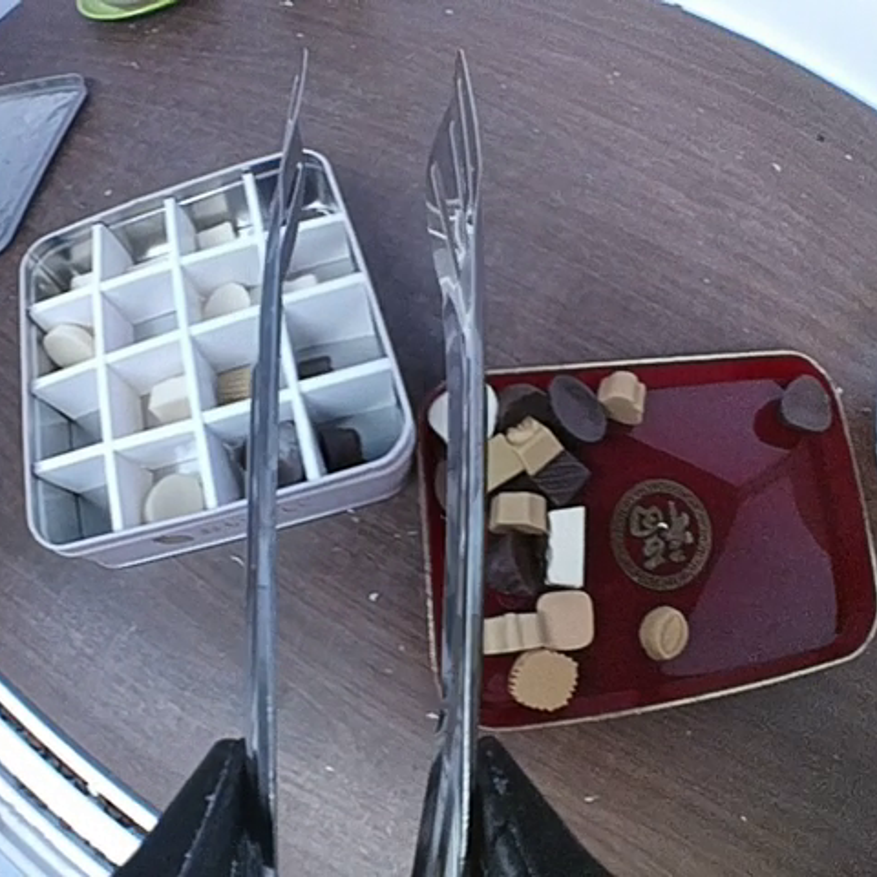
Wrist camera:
Prompt: With 12 o'clock as straight ahead, which is closer to the direction of the red tray @ (782,603) for a viewer at the camera looking where it looks: 3 o'clock or 9 o'clock?
Response: 3 o'clock

Prompt: Which side edge of the image, right or left, would the red tray @ (782,603) reach if pushed sideways along the longest route out?
Response: left

